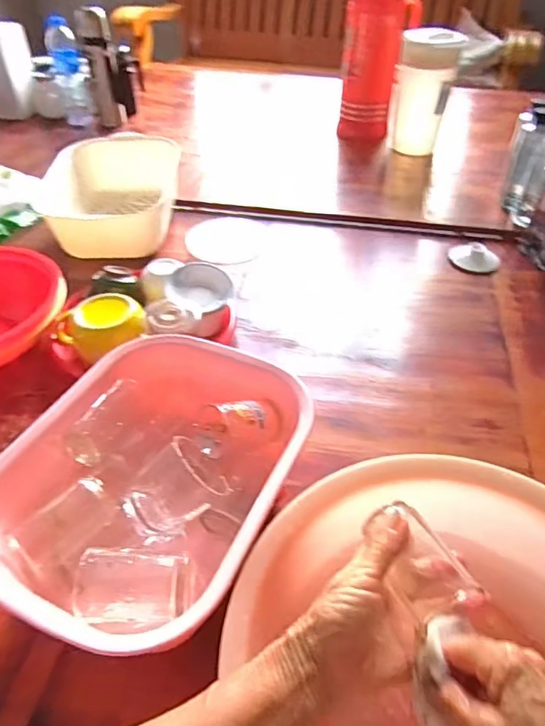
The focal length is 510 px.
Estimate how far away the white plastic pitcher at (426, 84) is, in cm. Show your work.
Edge pixels: (438, 27), (406, 156)
Actual span ≈ 30.0 cm
Span in the image = √((438 − 406)² + (156 − 27)²) = 133 px
Distance = focal length × actual span / span in the image = 510 × 30.0 / 133 = 115.0 cm
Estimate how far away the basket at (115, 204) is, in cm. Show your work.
Edge pixels: (33, 197), (176, 197)
Actual span ≈ 25.7 cm
Span in the image = 176 − 33 = 143 px
Distance = focal length × actual span / span in the image = 510 × 25.7 / 143 = 91.7 cm
